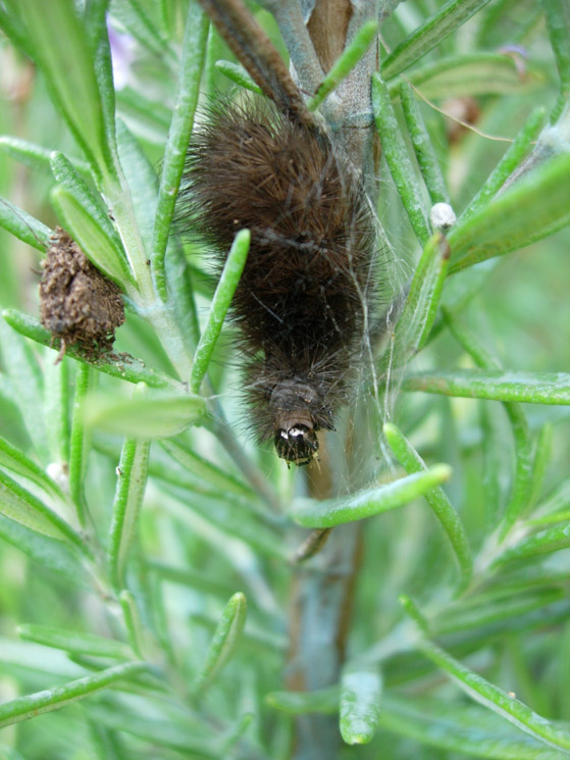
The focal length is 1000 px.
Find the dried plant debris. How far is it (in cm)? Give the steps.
Location: (78, 299)
Edge pixels: (56, 228), (99, 355)
Apparent size = √((99 - 56)² + (355 - 228)²) = 134 px
Real size ≈ 1.2 cm
Distance from the camera = focal length · real size / apparent size = 1000 · 1.2 / 134 = 9.0 cm
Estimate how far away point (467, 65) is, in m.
0.120
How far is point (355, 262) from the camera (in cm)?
9.9
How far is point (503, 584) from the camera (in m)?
0.119
